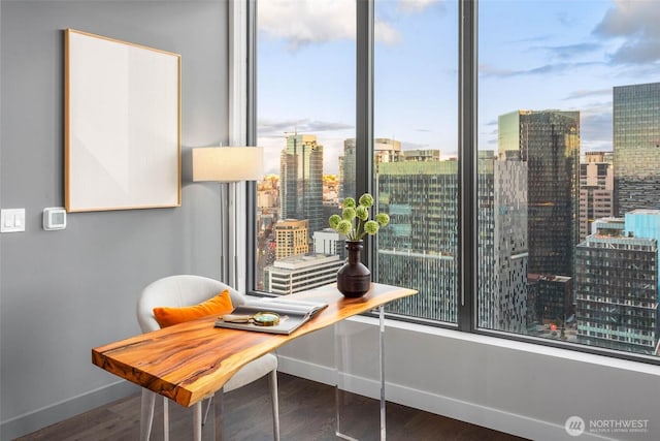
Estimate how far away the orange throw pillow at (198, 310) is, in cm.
221.7
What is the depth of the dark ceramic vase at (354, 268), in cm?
239.8
